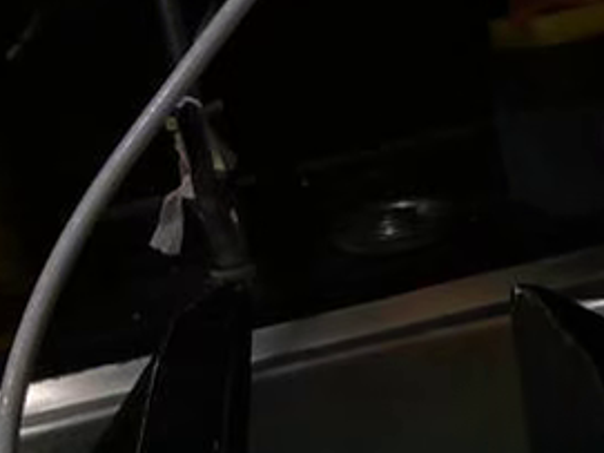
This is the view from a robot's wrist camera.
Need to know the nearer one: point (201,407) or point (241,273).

point (201,407)

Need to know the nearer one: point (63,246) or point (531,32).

point (63,246)

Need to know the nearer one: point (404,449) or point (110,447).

point (110,447)

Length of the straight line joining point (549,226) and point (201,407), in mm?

450 mm

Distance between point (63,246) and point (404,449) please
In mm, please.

209 mm

